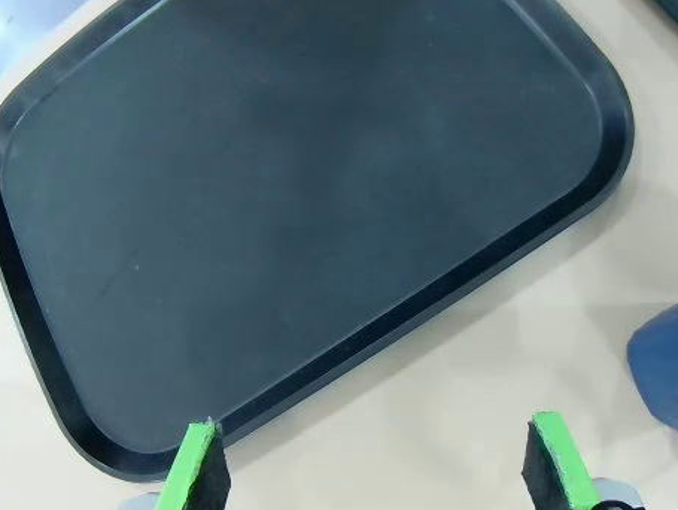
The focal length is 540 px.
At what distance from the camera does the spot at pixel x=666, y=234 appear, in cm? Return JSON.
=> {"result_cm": 23.5}
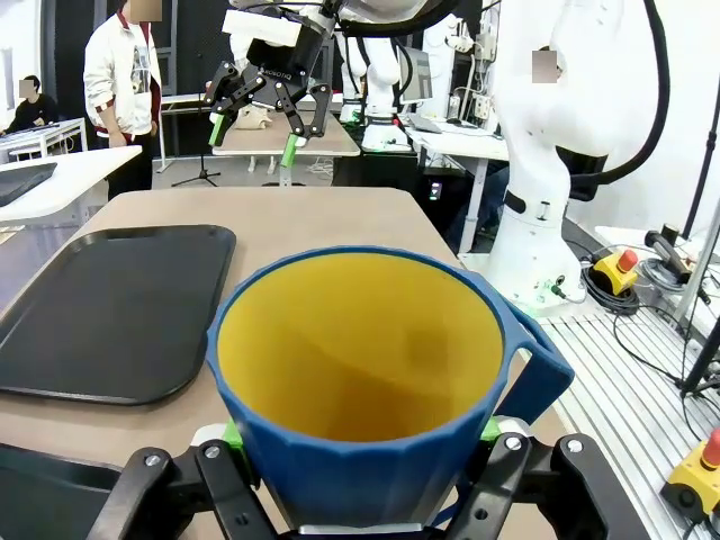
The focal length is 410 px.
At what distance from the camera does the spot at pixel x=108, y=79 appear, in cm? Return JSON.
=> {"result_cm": 151.6}
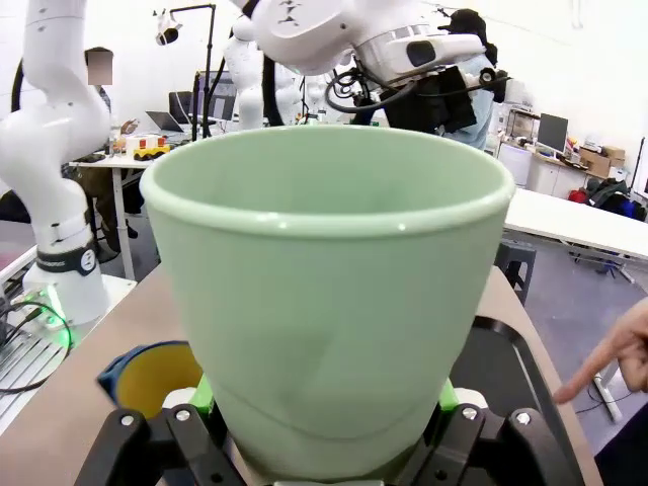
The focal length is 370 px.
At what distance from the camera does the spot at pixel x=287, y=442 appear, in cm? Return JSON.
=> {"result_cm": 7.9}
